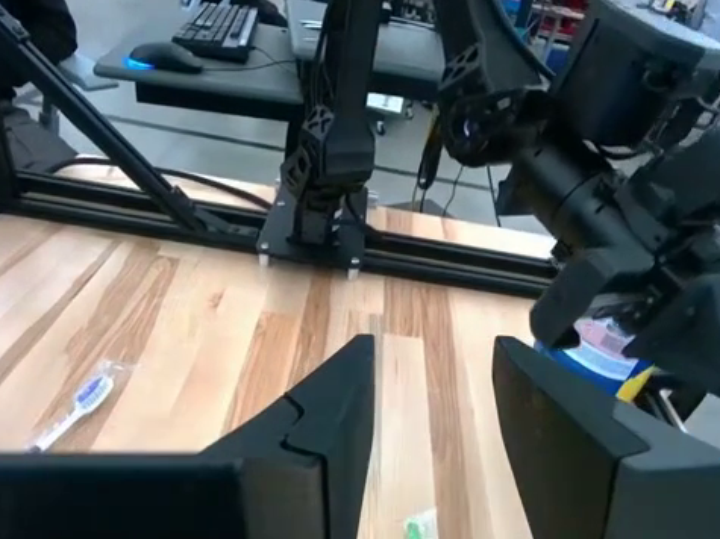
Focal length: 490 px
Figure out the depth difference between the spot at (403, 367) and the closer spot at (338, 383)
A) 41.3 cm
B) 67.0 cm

A

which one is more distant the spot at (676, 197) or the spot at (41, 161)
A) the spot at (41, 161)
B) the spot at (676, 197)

A

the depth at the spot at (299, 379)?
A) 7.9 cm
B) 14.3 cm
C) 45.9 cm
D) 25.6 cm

C

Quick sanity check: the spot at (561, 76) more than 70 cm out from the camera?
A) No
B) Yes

A

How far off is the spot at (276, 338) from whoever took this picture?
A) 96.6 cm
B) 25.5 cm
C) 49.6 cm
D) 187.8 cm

C

